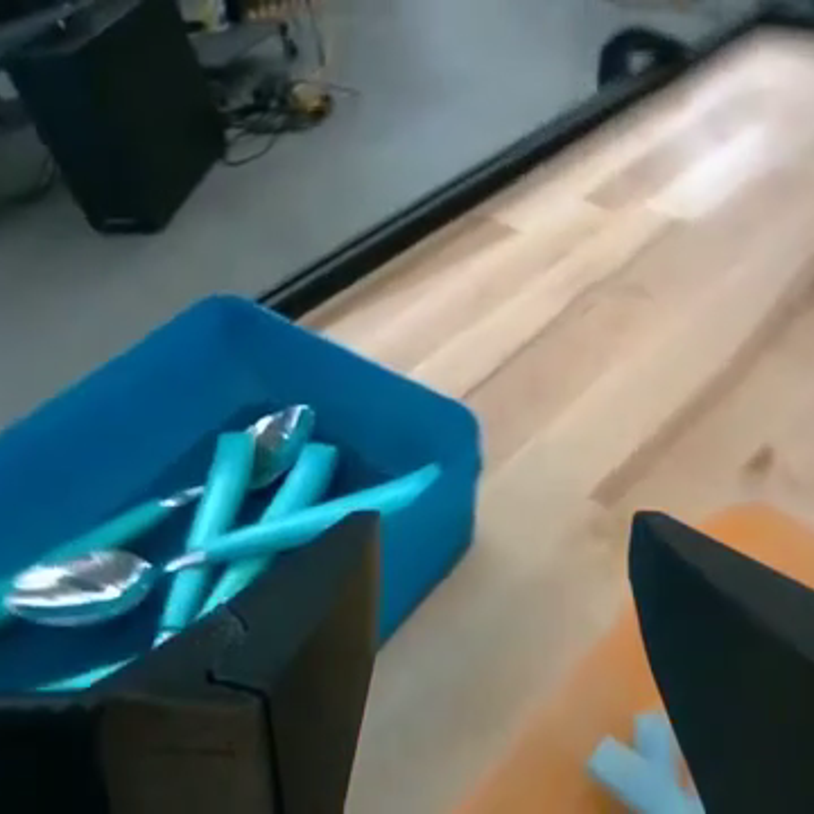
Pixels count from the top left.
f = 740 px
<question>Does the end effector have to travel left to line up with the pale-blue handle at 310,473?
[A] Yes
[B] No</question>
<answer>[A]</answer>
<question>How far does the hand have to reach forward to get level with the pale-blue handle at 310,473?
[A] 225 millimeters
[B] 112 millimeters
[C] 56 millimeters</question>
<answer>[A]</answer>
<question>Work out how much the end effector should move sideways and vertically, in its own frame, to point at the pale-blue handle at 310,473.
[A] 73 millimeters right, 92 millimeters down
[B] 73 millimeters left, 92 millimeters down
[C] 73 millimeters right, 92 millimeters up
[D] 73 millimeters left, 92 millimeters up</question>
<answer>[B]</answer>
